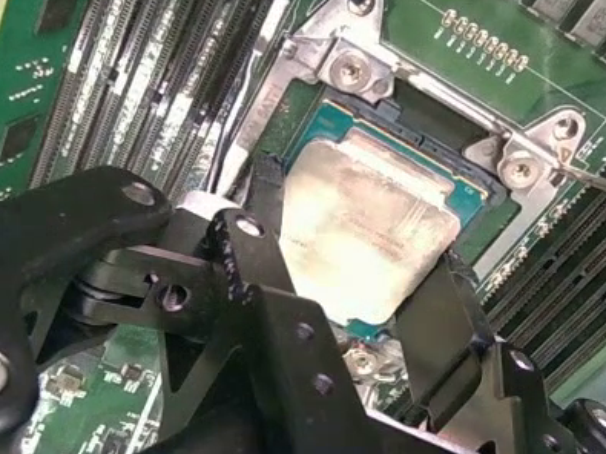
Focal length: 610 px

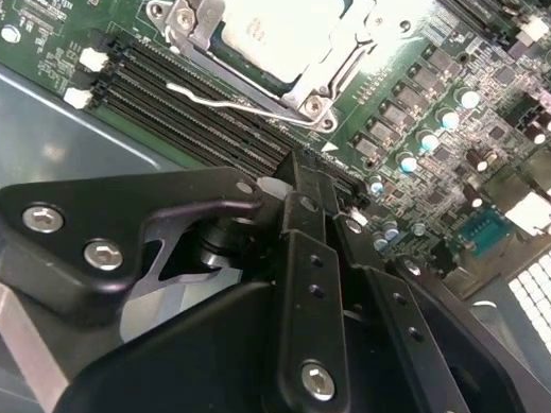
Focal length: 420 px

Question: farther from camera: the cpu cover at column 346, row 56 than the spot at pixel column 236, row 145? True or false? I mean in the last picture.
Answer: False

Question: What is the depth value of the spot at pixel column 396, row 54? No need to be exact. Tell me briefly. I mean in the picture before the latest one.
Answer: Roughly 135mm from the viewpoint.

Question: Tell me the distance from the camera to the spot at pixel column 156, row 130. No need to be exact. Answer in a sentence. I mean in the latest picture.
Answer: It's about 210mm away.

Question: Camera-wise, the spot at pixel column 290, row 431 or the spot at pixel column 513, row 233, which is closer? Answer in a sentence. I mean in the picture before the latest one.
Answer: It looks like the spot at pixel column 290, row 431 is nearer.

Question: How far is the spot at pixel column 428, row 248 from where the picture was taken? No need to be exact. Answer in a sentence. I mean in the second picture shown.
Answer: I'd say 249mm.

